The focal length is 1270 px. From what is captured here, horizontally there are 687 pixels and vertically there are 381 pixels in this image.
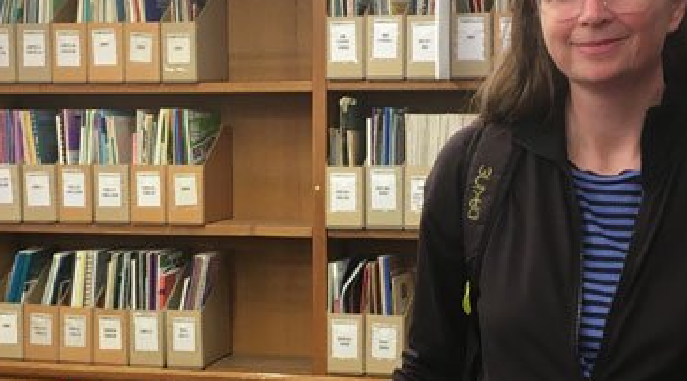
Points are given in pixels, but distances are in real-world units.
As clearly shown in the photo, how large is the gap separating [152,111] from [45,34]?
469 millimetres

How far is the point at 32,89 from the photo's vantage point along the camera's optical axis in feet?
12.6

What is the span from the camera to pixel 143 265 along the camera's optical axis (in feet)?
12.7

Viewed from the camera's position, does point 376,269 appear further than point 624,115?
Yes

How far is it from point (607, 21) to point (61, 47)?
111 inches

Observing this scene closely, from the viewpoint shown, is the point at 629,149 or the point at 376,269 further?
the point at 376,269

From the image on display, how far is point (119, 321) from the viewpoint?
12.4 feet

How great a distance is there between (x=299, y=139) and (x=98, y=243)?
2.43 feet

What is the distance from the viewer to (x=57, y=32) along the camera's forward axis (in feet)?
12.3

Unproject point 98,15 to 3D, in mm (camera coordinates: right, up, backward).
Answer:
(-739, 525, -3817)

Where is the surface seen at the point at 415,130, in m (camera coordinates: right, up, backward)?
(0.20, 0.17, -3.61)

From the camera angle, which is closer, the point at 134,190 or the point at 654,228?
the point at 654,228

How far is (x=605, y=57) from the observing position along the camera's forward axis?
1.16 metres

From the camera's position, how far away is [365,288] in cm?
370

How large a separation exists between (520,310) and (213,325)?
2.78 meters

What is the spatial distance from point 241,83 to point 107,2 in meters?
0.49

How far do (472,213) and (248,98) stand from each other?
2.77 m

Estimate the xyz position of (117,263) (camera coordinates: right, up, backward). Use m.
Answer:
(-0.69, -0.22, -3.86)

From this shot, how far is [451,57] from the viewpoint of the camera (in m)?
3.57

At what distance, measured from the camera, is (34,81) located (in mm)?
3813

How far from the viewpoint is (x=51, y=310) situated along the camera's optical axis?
382 centimetres
